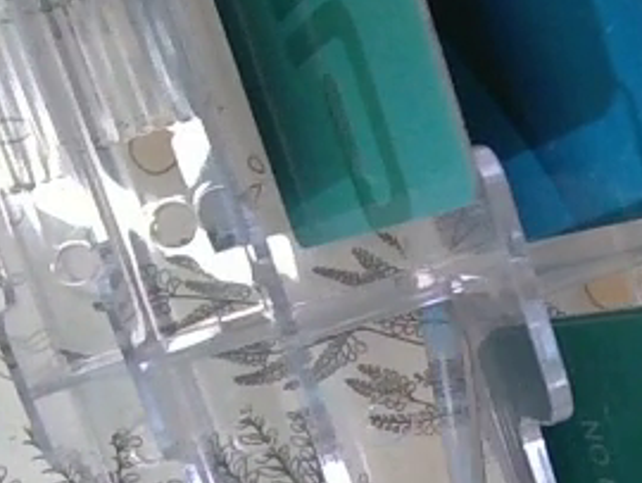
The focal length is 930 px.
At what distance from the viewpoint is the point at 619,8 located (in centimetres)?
8.1

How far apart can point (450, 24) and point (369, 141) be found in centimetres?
1.5

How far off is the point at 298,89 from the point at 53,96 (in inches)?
3.29

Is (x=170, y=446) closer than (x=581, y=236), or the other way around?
(x=581, y=236)

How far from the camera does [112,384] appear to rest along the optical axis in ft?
0.603

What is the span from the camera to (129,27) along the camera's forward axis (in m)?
0.180

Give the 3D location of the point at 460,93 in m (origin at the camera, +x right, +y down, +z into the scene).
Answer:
(0.015, -0.016, 0.103)

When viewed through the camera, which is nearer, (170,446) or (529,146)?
(529,146)

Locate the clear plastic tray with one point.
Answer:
(148,317)

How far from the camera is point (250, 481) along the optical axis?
0.182 meters

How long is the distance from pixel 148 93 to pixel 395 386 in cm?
7.0

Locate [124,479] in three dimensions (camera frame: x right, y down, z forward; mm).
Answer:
(-37, 46, 184)

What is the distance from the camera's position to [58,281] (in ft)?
0.603

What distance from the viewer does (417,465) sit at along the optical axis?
6.97 inches

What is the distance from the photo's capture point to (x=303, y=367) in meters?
0.180

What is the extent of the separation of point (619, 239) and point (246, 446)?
0.362 ft

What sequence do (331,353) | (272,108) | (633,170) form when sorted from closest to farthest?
(633,170)
(272,108)
(331,353)

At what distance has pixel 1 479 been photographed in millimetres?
187
